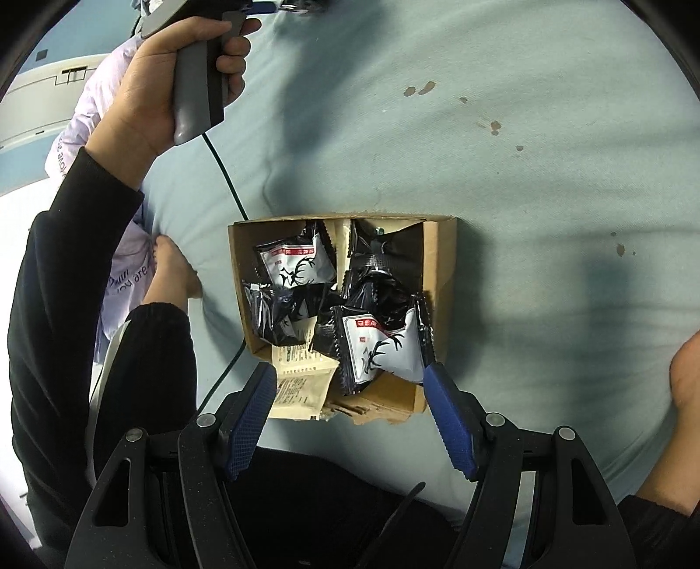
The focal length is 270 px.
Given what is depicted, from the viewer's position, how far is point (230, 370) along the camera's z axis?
37.5cm

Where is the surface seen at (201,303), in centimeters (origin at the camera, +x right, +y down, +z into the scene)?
(-23.5, 2.5, 37.9)

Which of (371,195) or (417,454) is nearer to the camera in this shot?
(371,195)

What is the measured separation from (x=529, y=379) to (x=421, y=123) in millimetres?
178

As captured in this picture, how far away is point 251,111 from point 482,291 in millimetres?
273

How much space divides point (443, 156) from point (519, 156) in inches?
1.85

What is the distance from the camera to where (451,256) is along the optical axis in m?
0.15

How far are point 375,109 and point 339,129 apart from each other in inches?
1.28

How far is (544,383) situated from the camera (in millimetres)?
137

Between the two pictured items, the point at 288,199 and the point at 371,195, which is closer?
the point at 371,195

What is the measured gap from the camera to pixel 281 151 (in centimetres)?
21.5

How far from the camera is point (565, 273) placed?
11.9 cm

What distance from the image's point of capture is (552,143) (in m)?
0.10

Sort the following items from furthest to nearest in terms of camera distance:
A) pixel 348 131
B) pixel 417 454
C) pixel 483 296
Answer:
pixel 417 454 > pixel 348 131 > pixel 483 296

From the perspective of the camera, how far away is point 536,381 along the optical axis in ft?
0.46

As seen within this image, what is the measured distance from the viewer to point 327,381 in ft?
0.63

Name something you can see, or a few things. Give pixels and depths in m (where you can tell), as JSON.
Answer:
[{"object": "black cable", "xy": [226, 174]}, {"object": "beige paper packet", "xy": [302, 385], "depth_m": 0.199}, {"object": "brown cardboard box", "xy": [439, 279], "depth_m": 0.136}]

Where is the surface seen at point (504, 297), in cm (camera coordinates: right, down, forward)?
(9.0, 0.6, 14.4)
